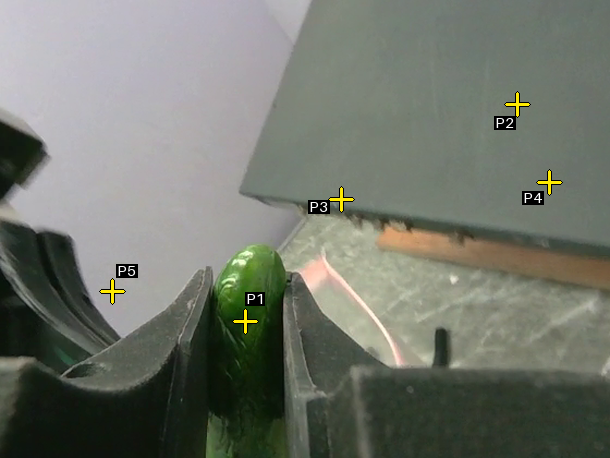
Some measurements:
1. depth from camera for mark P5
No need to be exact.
71 centimetres.
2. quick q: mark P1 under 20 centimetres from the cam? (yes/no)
Yes.
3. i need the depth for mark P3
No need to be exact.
38 centimetres.
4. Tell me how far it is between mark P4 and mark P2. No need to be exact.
6 centimetres.
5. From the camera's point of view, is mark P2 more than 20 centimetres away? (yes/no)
Yes.
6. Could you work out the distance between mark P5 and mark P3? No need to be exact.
48 centimetres.
